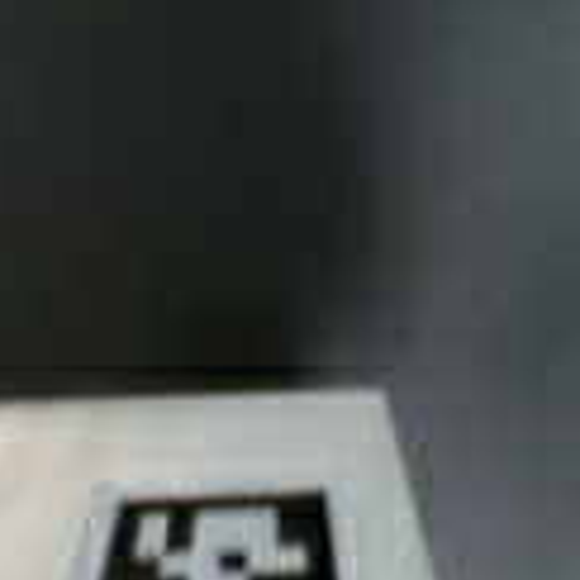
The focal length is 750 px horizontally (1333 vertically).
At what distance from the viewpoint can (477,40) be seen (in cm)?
9.9

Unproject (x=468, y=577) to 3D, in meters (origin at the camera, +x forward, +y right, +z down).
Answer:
(0.109, 0.026, 0.024)

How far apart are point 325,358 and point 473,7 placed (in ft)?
0.11

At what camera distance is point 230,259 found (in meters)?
0.10

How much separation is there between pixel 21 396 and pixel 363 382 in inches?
1.87

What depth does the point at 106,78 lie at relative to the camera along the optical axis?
9.8 cm

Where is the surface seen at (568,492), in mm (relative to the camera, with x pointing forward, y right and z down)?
(108, 40, 16)

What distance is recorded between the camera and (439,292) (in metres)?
0.10

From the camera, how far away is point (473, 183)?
0.334 ft

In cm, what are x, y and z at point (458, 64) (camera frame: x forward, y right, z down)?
(10.0, 2.2, -1.7)

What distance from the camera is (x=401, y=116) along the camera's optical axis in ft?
0.33

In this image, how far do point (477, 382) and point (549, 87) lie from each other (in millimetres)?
24

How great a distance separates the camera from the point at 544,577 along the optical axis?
0.11 metres

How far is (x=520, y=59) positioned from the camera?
100 mm

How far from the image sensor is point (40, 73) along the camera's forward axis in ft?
0.32

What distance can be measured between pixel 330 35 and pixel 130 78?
1.03 inches
